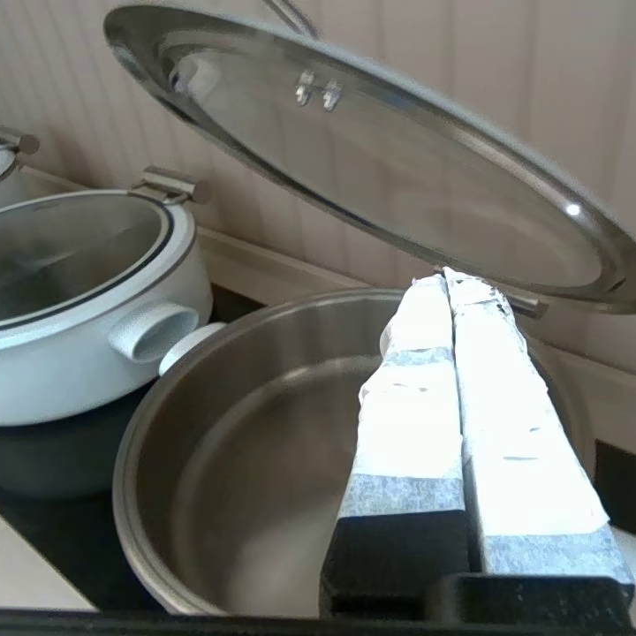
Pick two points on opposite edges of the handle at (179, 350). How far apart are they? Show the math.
True size ≈ 6.5 cm
Endpoints: (158, 367), (216, 322)
Size in pixels = sqrt((216 - 158)^2 + (367 - 322)^2) = 73 px
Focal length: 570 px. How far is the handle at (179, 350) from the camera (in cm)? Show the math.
Distance = focal length * true size / size in pixels = 570 * 6.5 / 73 = 50.8 cm
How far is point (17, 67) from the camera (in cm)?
89.9
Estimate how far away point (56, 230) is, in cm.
72.3
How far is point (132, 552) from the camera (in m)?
0.321
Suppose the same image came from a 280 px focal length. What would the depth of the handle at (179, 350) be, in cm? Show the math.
Distance = focal length * true size / size in pixels = 280 * 6.5 / 73 = 24.9 cm
